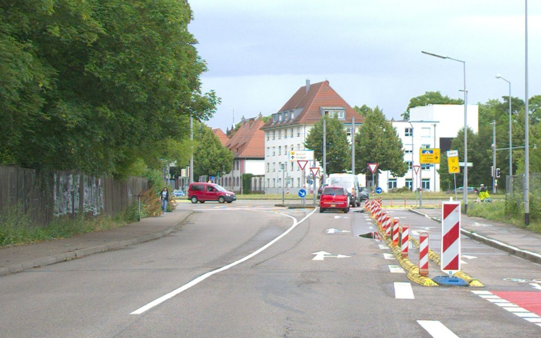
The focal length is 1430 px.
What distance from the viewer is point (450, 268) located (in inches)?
999

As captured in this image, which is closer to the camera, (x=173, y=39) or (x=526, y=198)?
(x=173, y=39)

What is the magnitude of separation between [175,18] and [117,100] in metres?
3.69

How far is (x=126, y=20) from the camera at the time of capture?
123 feet

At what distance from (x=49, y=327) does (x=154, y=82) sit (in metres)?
23.9

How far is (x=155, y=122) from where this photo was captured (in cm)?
4153

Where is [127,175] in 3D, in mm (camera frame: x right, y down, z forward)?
(-5882, 290, 58916)

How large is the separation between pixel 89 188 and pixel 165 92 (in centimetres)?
801

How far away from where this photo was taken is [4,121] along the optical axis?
36297 mm

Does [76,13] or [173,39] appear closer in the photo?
[76,13]

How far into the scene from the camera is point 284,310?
16.5 metres

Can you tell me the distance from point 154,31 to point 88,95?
249 centimetres

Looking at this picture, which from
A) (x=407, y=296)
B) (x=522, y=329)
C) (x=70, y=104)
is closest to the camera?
(x=522, y=329)

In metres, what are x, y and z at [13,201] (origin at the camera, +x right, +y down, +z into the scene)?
(-6.52, 0.82, 36.49)

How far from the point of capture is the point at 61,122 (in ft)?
124

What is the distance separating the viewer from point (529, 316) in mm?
16172

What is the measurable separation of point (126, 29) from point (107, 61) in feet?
3.21

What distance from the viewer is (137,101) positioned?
133 feet

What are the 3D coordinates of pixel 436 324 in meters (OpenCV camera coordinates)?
(1.76, 1.64, 15.15)

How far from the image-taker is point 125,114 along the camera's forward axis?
37.9 meters

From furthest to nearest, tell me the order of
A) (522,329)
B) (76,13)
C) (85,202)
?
(85,202), (76,13), (522,329)

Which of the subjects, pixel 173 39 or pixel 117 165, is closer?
pixel 173 39

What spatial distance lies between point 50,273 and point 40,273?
157 mm
